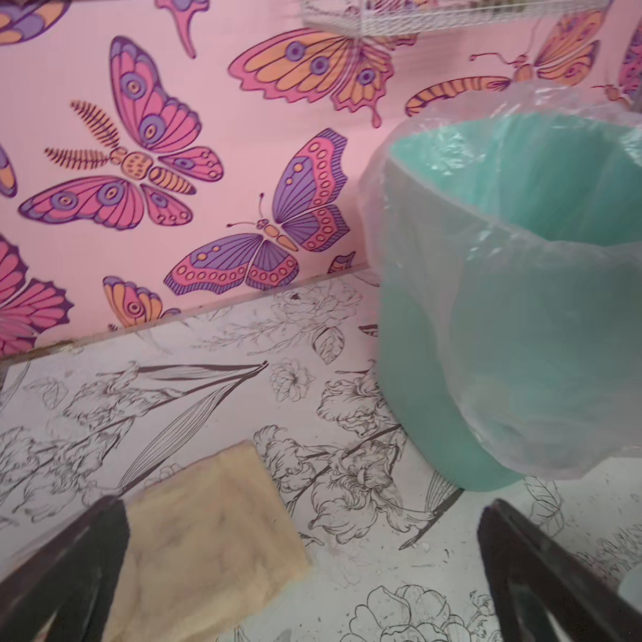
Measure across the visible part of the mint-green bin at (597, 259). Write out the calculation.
Physical size ≈ 25.7 cm
Edge pixels: (595, 465), (603, 121)
Size in the image = √((603 − 595)² + (465 − 121)²) = 344 px
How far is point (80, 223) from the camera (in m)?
0.465
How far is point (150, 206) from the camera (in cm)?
48.5
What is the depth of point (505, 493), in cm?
34.6
